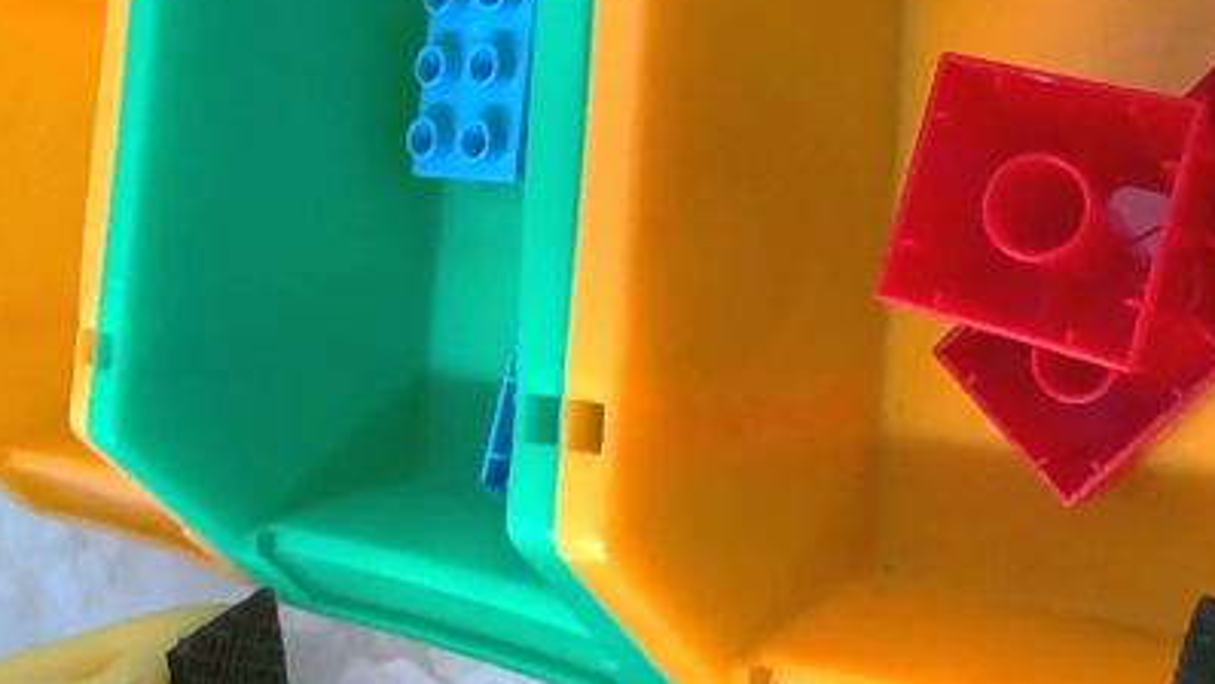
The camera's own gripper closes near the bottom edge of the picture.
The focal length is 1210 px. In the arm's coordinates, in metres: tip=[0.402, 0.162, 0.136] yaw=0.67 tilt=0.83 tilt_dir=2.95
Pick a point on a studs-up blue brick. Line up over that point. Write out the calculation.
Studs-up blue brick: at (468, 68)
Spot straight below the gripper: (1162, 518)
Gap right in the image ≈ -0.131 m
Gap up in the image ≈ 0.089 m
Image right, in the arm's axes = (cos(yaw), sin(yaw)) = (cos(0.67), sin(0.67)) = (0.784, 0.621)
Image up, in the arm's axes = (-sin(yaw), cos(yaw)) = (-0.621, 0.784)
Move = gap right × image right + gap up × image up = -0.131 × (0.784, 0.621) + 0.089 × (-0.621, 0.784) = (-0.158, -0.012) m
New position = tip + move = (0.402, 0.162) + (-0.158, -0.012) = (0.244, 0.150) m
Length of the move = √((-0.158)² + (-0.012)²) = 0.158 m
Lined up before the move (within 0.02 m)? 0.158 ≥ 0.02, so no
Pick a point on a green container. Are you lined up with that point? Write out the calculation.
Green container: at (312, 306)
Spot straight below the gripper: (1162, 518)
Gap right in the image ≈ -0.163 m
Gap up in the image ≈ 0.039 m
Image right, in the arm's axes = (cos(yaw), sin(yaw)) = (cos(0.67), sin(0.67)) = (0.784, 0.621)
Image up, in the arm's axes = (-sin(yaw), cos(yaw)) = (-0.621, 0.784)
Move = gap right × image right + gap up × image up = -0.163 × (0.784, 0.621) + 0.039 × (-0.621, 0.784) = (-0.152, -0.071) m
New position = tip + move = (0.402, 0.162) + (-0.152, -0.071) = (0.250, 0.091) m
Length of the move = √((-0.152)² + (-0.071)²) = 0.168 m
Lined up (within 0.02 m)? 0.168 ≥ 0.02, so no
